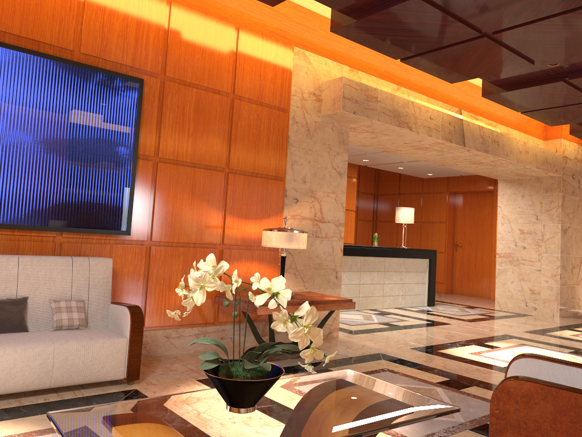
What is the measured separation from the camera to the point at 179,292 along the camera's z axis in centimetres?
201

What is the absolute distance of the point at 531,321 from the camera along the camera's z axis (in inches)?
349

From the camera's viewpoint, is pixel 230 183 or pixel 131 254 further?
pixel 230 183

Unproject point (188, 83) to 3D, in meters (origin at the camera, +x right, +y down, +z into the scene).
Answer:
(-1.03, -1.15, 5.07)

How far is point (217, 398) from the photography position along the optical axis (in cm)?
216

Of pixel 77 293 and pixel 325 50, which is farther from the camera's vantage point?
pixel 325 50

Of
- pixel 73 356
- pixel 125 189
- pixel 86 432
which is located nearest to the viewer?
pixel 86 432

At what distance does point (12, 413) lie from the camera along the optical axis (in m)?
3.14

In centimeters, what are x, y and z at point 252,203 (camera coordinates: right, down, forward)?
(-43, 6, 550)

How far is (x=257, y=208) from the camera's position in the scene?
5.55 metres

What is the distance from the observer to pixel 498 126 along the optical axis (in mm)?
9057

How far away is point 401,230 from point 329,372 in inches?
474

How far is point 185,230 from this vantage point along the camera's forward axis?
4979 mm

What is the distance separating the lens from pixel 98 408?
1947mm

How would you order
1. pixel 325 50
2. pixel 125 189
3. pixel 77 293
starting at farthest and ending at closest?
1. pixel 325 50
2. pixel 125 189
3. pixel 77 293

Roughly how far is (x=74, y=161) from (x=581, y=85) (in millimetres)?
5825

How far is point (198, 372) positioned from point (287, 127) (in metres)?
2.88

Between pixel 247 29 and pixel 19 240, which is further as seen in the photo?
pixel 247 29

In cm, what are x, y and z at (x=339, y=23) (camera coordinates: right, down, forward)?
(47, -172, 496)

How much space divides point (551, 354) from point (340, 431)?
5192 mm

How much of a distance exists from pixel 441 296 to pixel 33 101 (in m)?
10.8

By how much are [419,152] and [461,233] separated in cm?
576

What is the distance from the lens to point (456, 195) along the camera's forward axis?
1353cm
